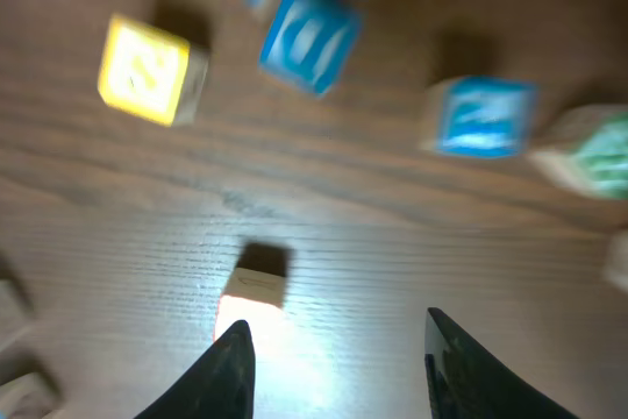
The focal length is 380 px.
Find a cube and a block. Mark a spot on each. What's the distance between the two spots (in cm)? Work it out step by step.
Cube: pixel (314, 30), depth ≈ 14.4 cm
Block: pixel (154, 65), depth ≈ 14.6 cm
Offset in the image plane ≈ 6.4 cm
Depth offset = 14.6 - 14.4 = 0.2 cm
Total distance = sqrt(offset in the image plane^2 + depth offset^2) = sqrt(6.4^2 + 0.2^2) = 6.4 cm
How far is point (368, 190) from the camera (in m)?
0.19
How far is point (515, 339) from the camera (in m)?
0.22
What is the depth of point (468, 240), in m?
0.20
